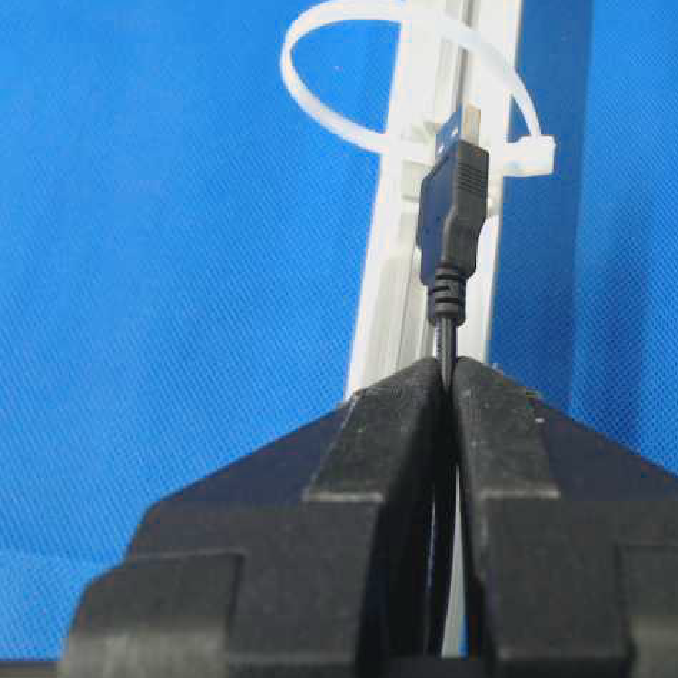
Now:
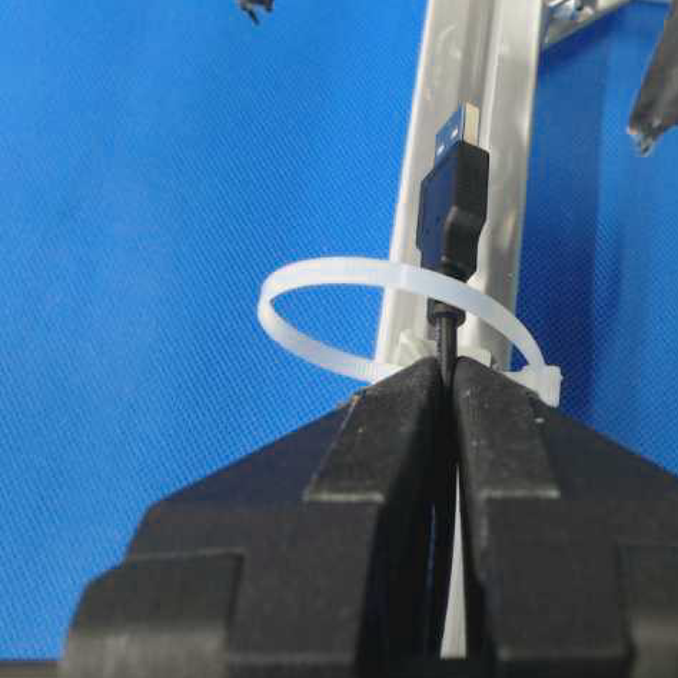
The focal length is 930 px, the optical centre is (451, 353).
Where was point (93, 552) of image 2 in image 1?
[131, 325]
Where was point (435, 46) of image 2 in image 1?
out of view
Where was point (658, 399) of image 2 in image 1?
[645, 201]
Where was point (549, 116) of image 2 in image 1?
out of view
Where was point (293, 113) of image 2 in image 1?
out of view
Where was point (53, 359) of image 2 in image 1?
[89, 162]
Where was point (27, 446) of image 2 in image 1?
[68, 236]
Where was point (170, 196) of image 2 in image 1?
[192, 21]
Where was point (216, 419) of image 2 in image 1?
[240, 214]
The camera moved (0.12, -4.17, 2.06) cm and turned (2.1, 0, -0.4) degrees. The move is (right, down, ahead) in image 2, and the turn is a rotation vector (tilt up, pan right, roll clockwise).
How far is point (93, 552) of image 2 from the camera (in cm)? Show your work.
Match in image 1: (131, 325)
Lens distortion: small
Corrected for the turn = (131, 325) rotated by (-2.1, 0, 0.4) degrees = (131, 357)
Shift in y = 357 - 552 = -195 px
Pixels from centre = 357 - 353 = 4 px
Depth = (focal length · move down - pixels from centre · move ahead) / shift = (930 · (-4.17) - 4 · 2.06) / (-195) = (-3878.1 - 8.24) / (-195) = -3886.34 / (-195) = 19.9 cm
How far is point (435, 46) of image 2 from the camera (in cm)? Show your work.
Match in image 1: out of view, so can't triangulate
Depth by eye ≈ 22.7 cm
